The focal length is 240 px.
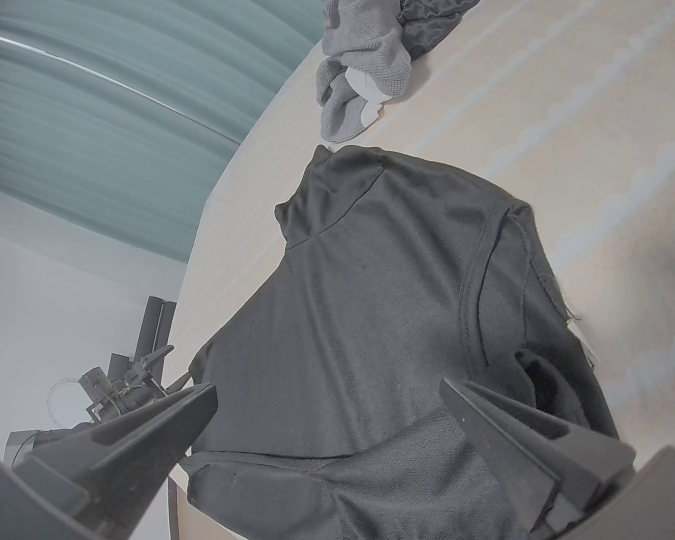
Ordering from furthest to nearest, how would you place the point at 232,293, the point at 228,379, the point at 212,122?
the point at 212,122 > the point at 232,293 > the point at 228,379

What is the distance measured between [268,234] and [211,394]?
1.126 ft

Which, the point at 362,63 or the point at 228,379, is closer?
the point at 362,63

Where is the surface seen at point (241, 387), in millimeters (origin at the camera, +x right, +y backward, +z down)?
(-132, -308, 164)

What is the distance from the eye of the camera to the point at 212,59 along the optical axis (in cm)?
97.5

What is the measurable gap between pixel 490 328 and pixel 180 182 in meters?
2.08

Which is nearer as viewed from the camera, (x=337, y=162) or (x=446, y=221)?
(x=446, y=221)

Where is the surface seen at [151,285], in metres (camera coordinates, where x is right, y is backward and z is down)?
(-1.877, -2.085, 0.172)

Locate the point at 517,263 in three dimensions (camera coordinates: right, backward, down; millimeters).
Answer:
(103, -122, -3)

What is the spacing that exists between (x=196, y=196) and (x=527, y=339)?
2.14 metres

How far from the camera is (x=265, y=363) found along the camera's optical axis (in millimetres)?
280

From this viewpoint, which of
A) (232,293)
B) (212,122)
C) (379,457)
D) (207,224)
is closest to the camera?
(379,457)

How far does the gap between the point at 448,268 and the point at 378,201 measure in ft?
0.32

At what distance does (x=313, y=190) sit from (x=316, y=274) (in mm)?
121

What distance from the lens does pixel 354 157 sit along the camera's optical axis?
0.24 metres

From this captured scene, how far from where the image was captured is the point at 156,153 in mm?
1351

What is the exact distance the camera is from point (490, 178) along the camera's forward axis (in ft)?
0.50

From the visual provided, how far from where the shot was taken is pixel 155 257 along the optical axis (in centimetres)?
220.7

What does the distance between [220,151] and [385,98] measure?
160.4cm

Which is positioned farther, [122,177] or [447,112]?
[122,177]

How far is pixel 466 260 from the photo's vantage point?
0.15 metres

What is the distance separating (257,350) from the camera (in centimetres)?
30.1

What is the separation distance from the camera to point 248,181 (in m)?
0.68
